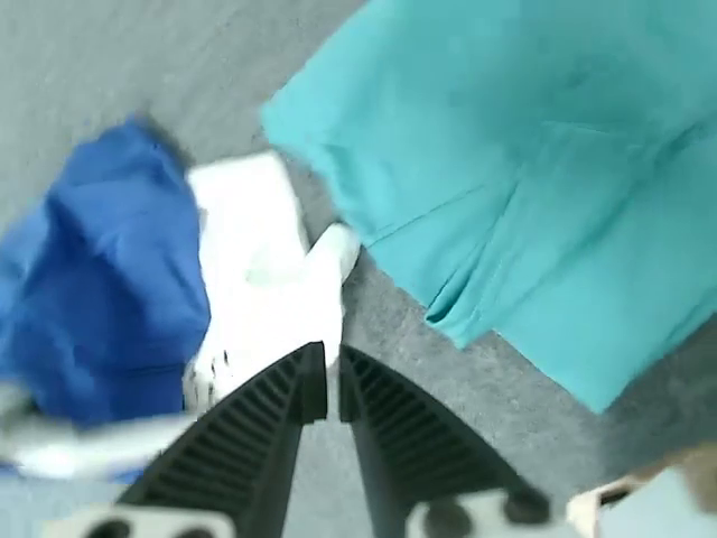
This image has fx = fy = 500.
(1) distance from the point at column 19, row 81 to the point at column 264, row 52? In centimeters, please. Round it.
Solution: approx 21 cm
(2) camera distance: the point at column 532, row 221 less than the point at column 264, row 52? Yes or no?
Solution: Yes.
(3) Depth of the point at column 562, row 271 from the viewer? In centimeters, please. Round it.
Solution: Approximately 24 cm.
